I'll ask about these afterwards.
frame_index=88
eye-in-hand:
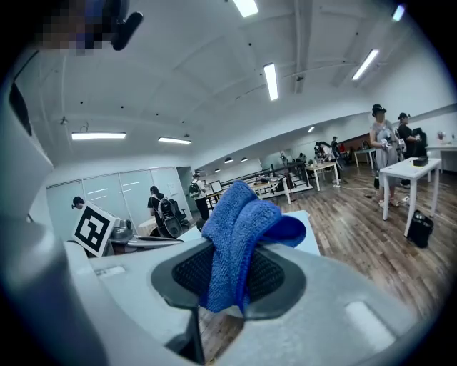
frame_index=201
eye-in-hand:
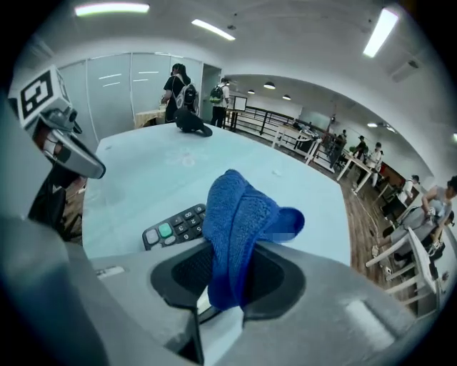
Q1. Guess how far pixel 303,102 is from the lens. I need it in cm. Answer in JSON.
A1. {"value_cm": 300.4}

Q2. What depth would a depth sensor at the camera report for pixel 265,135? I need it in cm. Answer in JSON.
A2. {"value_cm": 347.8}

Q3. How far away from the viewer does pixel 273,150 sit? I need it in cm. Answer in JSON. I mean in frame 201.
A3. {"value_cm": 54.7}

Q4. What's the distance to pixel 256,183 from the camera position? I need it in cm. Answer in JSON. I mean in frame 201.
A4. {"value_cm": 29.8}

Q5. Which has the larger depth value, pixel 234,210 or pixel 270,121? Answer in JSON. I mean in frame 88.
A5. {"value": "pixel 270,121"}

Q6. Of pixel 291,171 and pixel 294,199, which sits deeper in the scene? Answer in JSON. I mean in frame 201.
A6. {"value": "pixel 291,171"}

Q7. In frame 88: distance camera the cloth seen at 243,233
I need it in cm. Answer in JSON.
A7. {"value_cm": 9.0}

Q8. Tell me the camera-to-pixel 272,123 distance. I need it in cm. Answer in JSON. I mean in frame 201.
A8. {"value_cm": 327.9}

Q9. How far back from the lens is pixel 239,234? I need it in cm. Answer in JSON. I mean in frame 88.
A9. {"value_cm": 9.2}

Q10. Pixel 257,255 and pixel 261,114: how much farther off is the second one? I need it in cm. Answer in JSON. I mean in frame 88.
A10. {"value_cm": 325.6}

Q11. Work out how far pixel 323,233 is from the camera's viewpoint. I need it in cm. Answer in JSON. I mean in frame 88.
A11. {"value_cm": 122.4}

